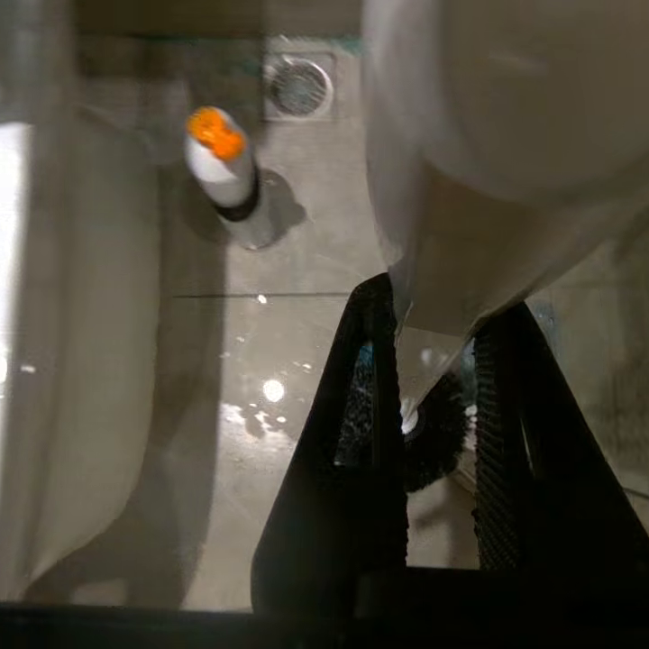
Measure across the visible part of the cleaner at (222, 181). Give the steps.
Real size ≈ 5.8 cm
Endpoints: (204, 191), (256, 165)
Size in pixels = √((256 − 204)² + (191 − 165)²) = 58 px
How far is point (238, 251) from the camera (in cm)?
77.0
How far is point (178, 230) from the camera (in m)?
0.774
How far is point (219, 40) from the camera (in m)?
0.804
